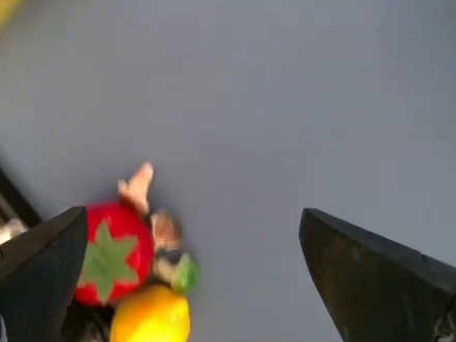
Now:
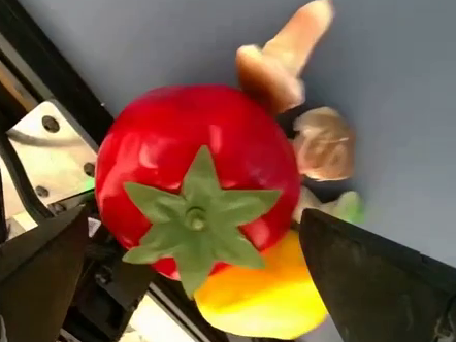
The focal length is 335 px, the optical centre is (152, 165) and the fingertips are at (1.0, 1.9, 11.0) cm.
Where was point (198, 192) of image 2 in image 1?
[103, 242]
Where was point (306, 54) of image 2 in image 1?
[146, 189]
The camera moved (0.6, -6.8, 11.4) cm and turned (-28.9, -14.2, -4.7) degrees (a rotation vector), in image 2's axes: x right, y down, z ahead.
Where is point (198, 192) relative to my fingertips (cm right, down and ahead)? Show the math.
In image 1: (103, 242)
Lens distortion: small
Corrected for the turn = (103, 242) rotated by (28.9, 14.2, 4.7) degrees = (189, 68)
Parallax in y = 68 - 192 = -124 px
Pixels from centre = 68 - 165 = -97 px
Depth = (focal length × move down - pixels from centre × move ahead) / parallax = (335 × (-6.8) - (-97) × 11.4) / (-124) = (-2278 - (-1105.8)) / (-124) = -1172.2 / (-124) = 9.5 cm
Right of the camera = (x - centre x) × depth / focal length = (198 - 152) × 9.5 / 335 = 1.3 cm
Down from the camera = (y - centre y) × depth / focal length = (192 - 165) × 9.5 / 335 = 0.8 cm
Offset = (right, down, depth) - fingertips = (1.3, 0.8, 9.5) - (1.0, 1.9, 11.0) = (0.3, -1.1, -1.5) cm
Between the fingers? maybe
